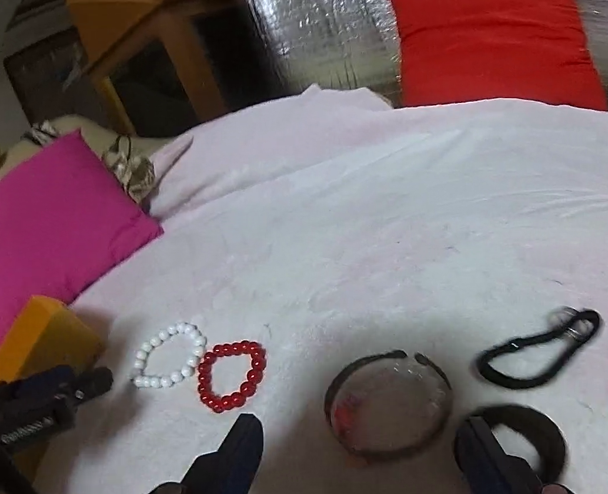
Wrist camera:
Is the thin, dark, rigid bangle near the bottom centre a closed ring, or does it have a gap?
It has a gap
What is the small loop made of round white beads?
A beaded bracelet
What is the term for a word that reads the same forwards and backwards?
A palindrome
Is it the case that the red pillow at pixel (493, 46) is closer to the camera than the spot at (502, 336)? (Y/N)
N
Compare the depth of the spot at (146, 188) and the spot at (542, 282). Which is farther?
the spot at (146, 188)
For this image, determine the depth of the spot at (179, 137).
75.9 cm
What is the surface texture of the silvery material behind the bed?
It is shiny and crinkled.
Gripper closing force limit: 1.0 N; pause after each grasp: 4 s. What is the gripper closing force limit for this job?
The gripper closing force limit is 1.0 N.
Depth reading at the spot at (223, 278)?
32.8 cm
